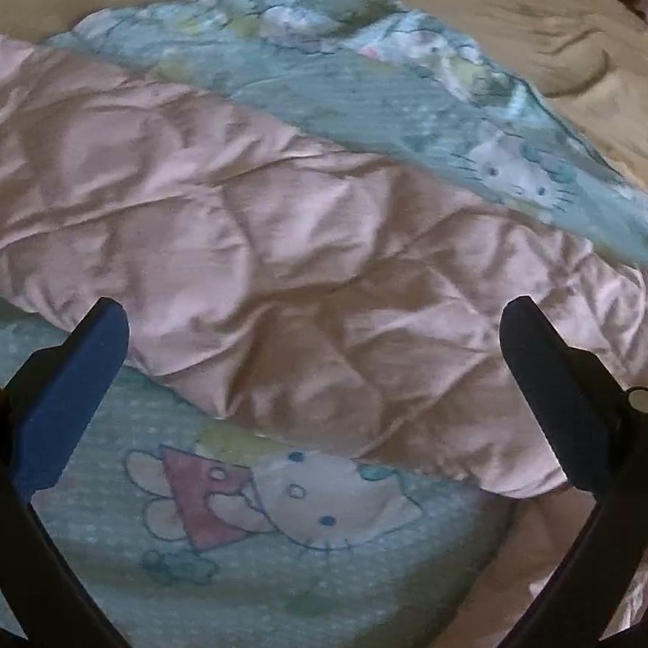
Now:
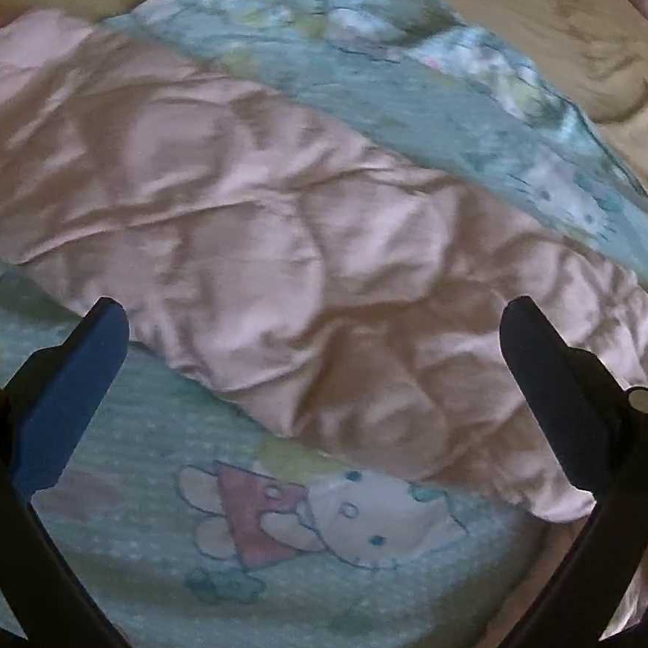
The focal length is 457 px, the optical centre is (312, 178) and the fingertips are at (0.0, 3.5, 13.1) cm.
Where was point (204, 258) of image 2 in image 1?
[132, 251]
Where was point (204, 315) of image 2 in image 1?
[132, 304]
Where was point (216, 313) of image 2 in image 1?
[143, 302]
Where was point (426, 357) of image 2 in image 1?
[356, 335]
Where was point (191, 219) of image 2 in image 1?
[119, 216]
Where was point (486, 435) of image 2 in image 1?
[423, 409]
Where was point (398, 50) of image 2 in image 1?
[333, 42]
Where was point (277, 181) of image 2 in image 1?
[203, 176]
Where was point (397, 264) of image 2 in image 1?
[326, 246]
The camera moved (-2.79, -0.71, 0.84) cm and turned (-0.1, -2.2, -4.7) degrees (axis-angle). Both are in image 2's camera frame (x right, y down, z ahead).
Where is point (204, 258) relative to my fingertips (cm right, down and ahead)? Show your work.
Match in image 1: (132, 251)
Lens distortion: too large to triangulate
Depth ≈ 16.9 cm
Right of the camera = (x - centre x) × depth / focal length = (204 - 312) × 16.9 / 457 = -4.0 cm
Down from the camera = (y - centre y) × depth / focal length = (258 - 178) × 16.9 / 457 = 3.0 cm
Offset = (right, down, depth) - fingertips = (-4.0, 3.0, 16.9) - (0.0, 3.5, 13.1) = (-4.0, -0.5, 3.8) cm
Between the fingers? no
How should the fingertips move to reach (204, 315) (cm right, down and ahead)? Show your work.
Match in image 1: (132, 304)
Lens distortion: too large to triangulate
Depth ≈ 15.8 cm
Right of the camera ≈ -3.9 cm
Down from the camera ≈ 5.0 cm
Offset = (right, down, depth) - fingertips = (-3.9, 5.0, 15.8) - (0.0, 3.5, 13.1) = (-3.9, 1.5, 2.7) cm
Between the fingers? no
